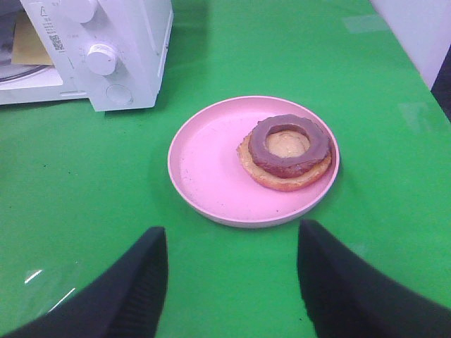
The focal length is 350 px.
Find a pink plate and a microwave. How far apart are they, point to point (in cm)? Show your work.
Pink plate: at (208, 176), depth ≈ 45.4 cm
Microwave: at (106, 46), depth ≈ 44.0 cm
Gap across the image ≈ 20.6 cm
Depth gap = 45.4 - 44.0 = 1.4 cm
Straight-line distance = √(gap across the image² + depth gap²) = √(20.6² + 1.4²) = 20.6 cm
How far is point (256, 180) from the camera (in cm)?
43.2
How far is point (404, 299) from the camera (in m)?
0.073
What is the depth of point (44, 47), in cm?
56.6
